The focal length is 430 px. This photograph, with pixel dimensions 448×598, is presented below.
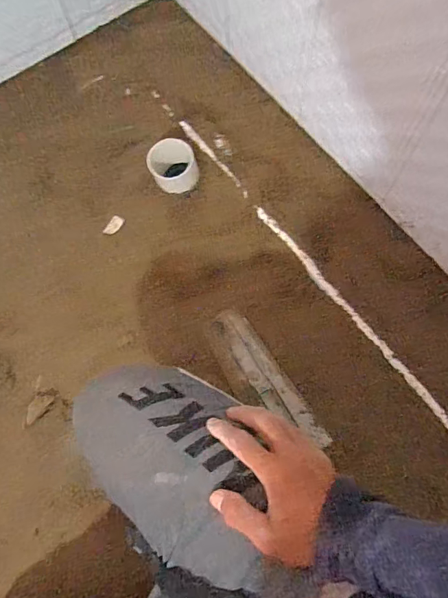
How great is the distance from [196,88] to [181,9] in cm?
22.5

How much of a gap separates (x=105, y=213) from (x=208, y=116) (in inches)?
12.56

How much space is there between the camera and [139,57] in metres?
1.002

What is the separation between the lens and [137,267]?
86.8cm

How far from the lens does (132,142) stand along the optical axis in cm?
96.7

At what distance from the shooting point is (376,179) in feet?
2.597

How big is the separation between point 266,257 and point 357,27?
403mm

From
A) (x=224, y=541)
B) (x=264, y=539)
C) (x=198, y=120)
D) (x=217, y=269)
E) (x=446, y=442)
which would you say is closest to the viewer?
(x=264, y=539)

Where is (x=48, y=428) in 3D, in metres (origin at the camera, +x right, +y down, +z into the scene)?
(-0.317, 0.233, 0.770)

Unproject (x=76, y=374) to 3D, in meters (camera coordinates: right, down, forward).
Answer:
(-0.273, 0.139, 0.790)

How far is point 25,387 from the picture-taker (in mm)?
796

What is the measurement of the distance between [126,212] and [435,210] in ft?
1.955

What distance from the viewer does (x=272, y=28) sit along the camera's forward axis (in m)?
0.816

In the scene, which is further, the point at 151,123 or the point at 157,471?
the point at 151,123

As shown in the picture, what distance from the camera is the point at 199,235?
88.2 centimetres

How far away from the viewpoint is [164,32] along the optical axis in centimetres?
100.6

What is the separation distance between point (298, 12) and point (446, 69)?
1.014ft

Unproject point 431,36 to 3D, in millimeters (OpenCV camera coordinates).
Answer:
(262, -331, 537)

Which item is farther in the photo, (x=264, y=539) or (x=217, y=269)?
(x=217, y=269)

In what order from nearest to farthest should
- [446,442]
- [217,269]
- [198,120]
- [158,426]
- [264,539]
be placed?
1. [264,539]
2. [158,426]
3. [446,442]
4. [217,269]
5. [198,120]

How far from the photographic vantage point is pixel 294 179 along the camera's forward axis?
90.9 centimetres

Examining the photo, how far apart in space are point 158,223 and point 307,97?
39.1 cm

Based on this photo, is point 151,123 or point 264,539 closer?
point 264,539
